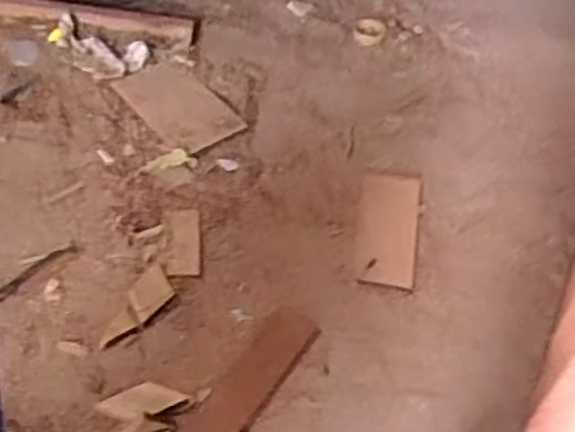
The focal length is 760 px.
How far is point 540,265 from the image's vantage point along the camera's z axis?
0.71 metres

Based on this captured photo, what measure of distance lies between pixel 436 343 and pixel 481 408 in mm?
66

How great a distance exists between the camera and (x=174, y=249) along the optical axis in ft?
2.24

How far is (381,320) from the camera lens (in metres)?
0.67

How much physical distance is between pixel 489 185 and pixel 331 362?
0.911ft

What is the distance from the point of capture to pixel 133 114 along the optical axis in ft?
2.65

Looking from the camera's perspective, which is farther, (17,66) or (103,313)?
(17,66)

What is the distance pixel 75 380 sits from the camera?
58.5cm

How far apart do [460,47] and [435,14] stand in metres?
0.07

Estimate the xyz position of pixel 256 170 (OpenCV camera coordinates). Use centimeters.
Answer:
(-3.3, -4.6, 77.0)

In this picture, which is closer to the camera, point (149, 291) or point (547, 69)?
point (149, 291)

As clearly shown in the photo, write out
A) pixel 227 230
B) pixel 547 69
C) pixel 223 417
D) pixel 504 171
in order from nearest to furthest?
pixel 223 417 → pixel 227 230 → pixel 504 171 → pixel 547 69

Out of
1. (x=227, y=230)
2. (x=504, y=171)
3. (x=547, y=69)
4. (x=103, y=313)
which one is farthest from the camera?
(x=547, y=69)

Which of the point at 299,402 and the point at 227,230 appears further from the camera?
the point at 227,230

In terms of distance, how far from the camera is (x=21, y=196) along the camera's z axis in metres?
0.72

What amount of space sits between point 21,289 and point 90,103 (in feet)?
0.86

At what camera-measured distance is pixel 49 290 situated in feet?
2.10

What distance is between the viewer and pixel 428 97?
873mm

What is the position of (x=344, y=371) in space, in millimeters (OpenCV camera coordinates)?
(45, 125, 626)

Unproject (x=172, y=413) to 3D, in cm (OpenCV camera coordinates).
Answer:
(-8.6, 14.7, 57.0)

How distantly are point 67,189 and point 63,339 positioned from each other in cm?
17.4

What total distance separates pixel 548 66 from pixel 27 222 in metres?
0.64

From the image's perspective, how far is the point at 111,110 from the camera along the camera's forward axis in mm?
816
